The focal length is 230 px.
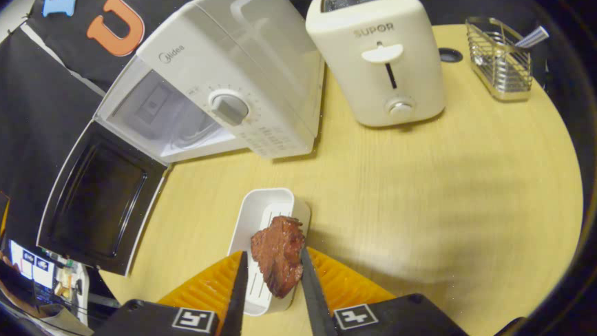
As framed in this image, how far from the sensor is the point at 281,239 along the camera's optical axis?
0.500ft

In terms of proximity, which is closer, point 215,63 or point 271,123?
point 215,63

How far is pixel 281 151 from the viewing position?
28.9 cm

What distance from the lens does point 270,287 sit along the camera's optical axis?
0.127 metres

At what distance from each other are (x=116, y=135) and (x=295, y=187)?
16.99 inches

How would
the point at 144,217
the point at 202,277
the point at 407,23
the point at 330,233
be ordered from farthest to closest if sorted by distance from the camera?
1. the point at 144,217
2. the point at 330,233
3. the point at 407,23
4. the point at 202,277

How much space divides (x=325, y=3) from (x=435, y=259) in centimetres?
36.8

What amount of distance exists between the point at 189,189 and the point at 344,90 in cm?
36.1

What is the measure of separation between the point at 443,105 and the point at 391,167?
11.6 centimetres

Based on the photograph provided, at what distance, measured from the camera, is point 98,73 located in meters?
0.602

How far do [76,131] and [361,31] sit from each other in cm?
113.3

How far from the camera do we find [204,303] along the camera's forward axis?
74mm

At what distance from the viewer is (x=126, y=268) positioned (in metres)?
0.355

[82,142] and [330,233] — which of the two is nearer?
[330,233]

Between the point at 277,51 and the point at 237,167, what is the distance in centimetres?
22.7

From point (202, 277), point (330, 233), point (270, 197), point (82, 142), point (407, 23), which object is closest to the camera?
point (202, 277)

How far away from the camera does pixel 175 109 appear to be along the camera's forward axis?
52.5 centimetres

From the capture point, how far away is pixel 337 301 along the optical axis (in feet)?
0.272

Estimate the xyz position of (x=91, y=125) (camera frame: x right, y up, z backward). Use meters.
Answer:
(-0.450, 0.109, -0.319)

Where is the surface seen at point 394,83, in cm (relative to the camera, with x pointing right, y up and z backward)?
(10.4, 9.8, -20.2)

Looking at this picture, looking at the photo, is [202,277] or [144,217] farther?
[144,217]

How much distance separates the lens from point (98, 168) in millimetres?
340

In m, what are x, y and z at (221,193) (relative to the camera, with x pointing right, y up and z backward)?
(-0.129, -0.050, -0.355)
